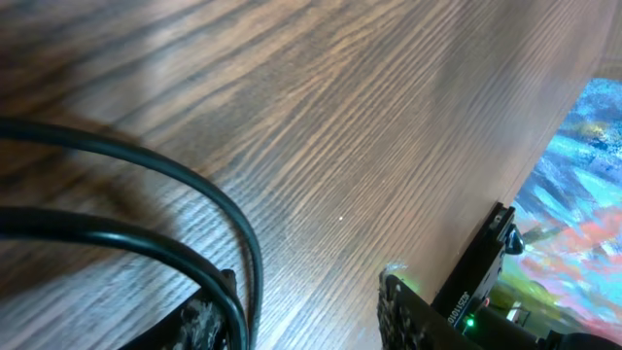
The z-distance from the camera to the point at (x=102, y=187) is 8.2 cm.
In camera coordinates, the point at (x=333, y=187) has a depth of 15.0 cm.
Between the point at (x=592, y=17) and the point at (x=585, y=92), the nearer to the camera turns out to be the point at (x=592, y=17).
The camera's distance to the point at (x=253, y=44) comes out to 9.7 cm.
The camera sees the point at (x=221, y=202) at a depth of 10.6 cm.
